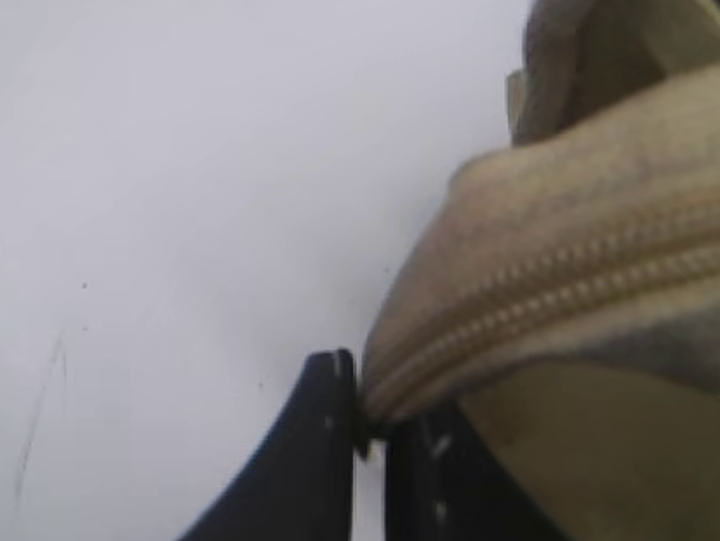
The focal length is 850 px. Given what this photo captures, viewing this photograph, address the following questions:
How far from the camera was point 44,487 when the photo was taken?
0.25m

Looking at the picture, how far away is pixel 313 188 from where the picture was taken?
1.055 ft

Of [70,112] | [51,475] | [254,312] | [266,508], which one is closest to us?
[266,508]

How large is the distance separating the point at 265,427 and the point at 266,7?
20.5 centimetres

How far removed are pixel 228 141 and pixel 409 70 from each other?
8.9 cm

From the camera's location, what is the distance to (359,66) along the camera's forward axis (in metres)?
0.36

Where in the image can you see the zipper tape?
(614, 268)

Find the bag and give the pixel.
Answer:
[666,11]

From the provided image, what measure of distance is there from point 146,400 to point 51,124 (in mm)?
127

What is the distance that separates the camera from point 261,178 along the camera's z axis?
12.71 inches

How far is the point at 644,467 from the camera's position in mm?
268

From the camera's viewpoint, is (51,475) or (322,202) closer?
(51,475)

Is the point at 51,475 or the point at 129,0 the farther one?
the point at 129,0

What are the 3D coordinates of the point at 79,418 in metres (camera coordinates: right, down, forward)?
(-0.084, 0.044, 0.262)

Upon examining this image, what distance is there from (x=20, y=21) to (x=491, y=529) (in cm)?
35.0

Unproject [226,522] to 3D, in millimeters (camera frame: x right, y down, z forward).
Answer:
(-12, 23, 80)

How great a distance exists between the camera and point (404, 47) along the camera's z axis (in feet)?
1.23

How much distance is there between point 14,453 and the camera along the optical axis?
0.25 m

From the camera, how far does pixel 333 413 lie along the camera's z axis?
0.10 m
